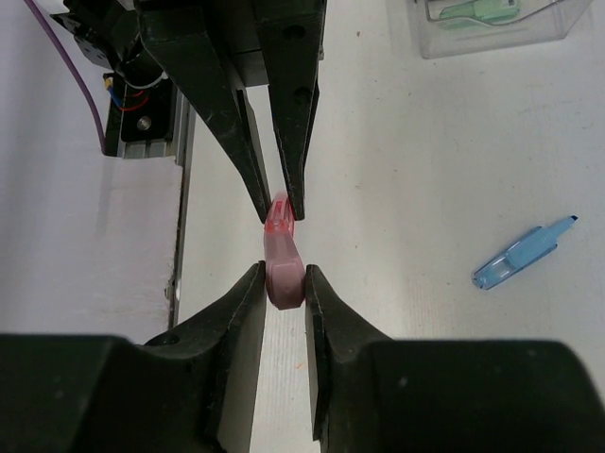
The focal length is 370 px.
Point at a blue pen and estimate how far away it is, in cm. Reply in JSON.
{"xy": [539, 243], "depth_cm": 35.3}
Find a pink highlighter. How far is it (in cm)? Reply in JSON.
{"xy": [285, 263], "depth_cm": 13.1}
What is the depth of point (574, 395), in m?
0.032
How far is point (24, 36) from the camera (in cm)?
57.0
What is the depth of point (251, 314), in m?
0.115
